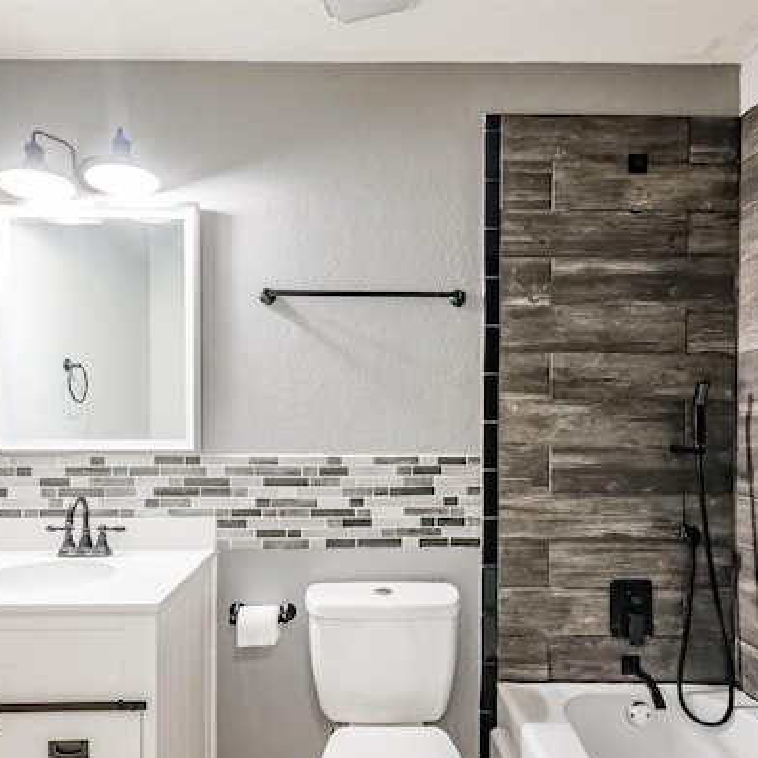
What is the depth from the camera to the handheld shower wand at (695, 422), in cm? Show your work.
Edges: (708, 380), (678, 454)
Physical size across the line of sight ≈ 23.3 cm
Size in pixels = √((708 - 678)² + (454 - 380)²) = 80 px
Focal length ≈ 680 px
Distance from the camera = focal length · physical size / size in pixels = 680 · 23.3 / 80 = 198.1 cm
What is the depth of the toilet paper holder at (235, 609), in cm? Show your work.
Edges: (228, 614), (296, 612)
Physical size across the line of sight ≈ 21.1 cm
Size in pixels = √((296 - 228)² + (614 - 612)²) = 68 px
Distance from the camera = focal length · physical size / size in pixels = 680 · 21.1 / 68 = 211.0 cm
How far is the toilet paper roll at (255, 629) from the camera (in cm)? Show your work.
Edges: (235, 625), (279, 625)
Physical size across the line of sight ≈ 13.1 cm
Size in pixels = 279 - 235 = 44 px
Distance from the camera = focal length · physical size / size in pixels = 680 · 13.1 / 44 = 202.5 cm
